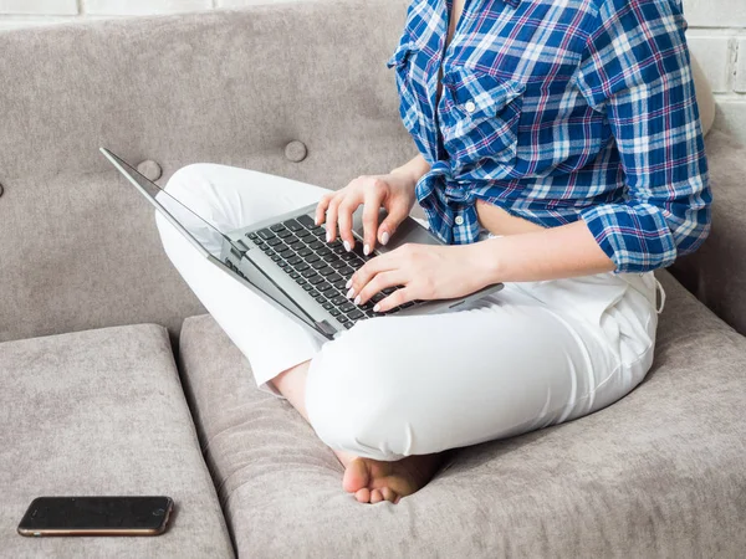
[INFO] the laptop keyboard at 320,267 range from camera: 1.5 m
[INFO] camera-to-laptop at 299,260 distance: 1.5 m
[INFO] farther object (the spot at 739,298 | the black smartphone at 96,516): the spot at 739,298
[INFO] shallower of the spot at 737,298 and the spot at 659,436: the spot at 659,436
